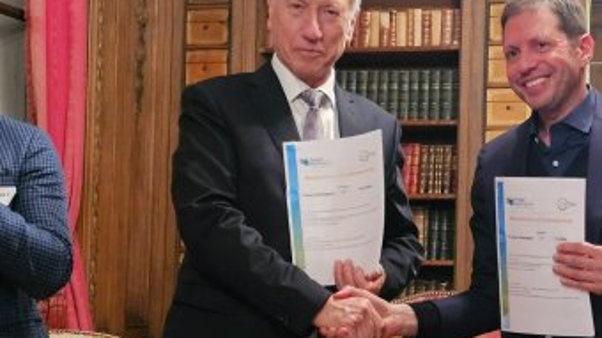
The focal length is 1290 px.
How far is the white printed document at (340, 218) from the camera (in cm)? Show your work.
Endpoints: (323, 139), (334, 285)
Physical span ≈ 24.6 cm
Apparent span = √((334 - 323)² + (285 - 139)²) = 146 px
Depth = focal length × physical span / apparent span = 1290 × 24.6 / 146 = 217.4 cm
